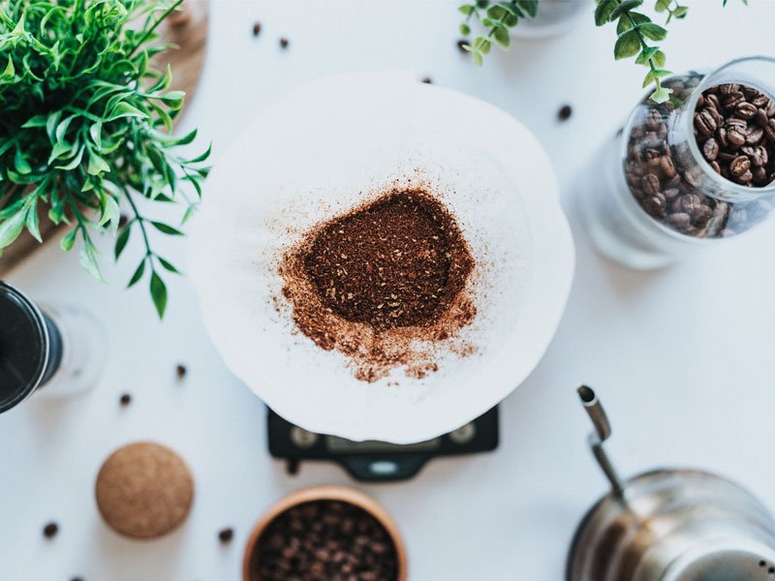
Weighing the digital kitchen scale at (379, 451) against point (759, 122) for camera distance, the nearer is point (759, 122).
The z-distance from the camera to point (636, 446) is 62 centimeters.
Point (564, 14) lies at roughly 58 centimeters from the camera.
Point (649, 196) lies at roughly 54 centimeters from the camera.
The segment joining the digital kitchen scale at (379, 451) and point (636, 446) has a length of 14 centimeters.
